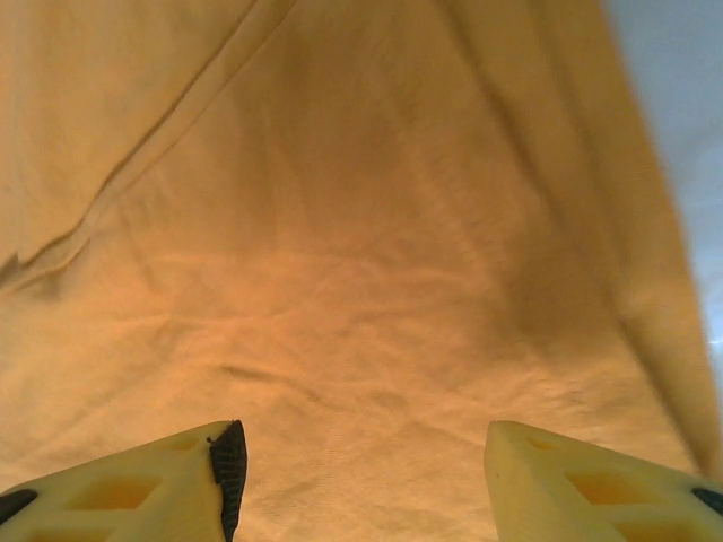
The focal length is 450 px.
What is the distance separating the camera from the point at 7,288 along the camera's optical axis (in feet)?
0.583

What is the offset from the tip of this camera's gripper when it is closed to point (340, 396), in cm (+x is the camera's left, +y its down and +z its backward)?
(0.8, 0.4, -5.2)

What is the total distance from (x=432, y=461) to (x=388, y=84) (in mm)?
113

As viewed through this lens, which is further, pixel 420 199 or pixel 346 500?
pixel 346 500

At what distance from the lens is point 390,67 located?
0.106 metres

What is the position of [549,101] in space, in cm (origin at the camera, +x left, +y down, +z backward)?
(-4.2, -3.9, -9.9)

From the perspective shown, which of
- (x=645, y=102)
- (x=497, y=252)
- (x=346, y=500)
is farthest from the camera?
(x=346, y=500)

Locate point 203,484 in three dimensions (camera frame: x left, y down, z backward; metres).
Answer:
(0.026, 0.035, -0.073)

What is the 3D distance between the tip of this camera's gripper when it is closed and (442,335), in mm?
44

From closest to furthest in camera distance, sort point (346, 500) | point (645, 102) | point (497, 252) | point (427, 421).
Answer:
point (645, 102) → point (497, 252) → point (427, 421) → point (346, 500)

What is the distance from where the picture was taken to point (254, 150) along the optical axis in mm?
125

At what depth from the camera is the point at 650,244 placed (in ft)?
0.336

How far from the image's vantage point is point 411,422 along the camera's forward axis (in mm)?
140

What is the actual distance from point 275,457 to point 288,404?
2.7cm

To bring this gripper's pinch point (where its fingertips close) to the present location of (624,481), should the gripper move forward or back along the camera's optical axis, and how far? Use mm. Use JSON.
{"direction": "back", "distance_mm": 25}

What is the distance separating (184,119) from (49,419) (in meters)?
0.162

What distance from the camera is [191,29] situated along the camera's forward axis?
0.118 meters

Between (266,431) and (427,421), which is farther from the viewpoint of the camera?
(266,431)

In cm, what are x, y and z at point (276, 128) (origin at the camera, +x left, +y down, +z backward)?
(2.3, -4.0, -12.0)

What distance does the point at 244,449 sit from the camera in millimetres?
96

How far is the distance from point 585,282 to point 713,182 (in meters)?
0.033

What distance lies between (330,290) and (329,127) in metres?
0.046

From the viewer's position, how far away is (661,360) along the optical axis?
111 mm

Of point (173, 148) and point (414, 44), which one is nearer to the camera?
point (414, 44)

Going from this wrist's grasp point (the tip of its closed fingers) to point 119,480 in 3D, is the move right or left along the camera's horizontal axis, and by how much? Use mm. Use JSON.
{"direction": "left", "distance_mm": 40}

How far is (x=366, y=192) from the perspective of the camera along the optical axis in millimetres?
119

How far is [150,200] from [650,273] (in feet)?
0.468
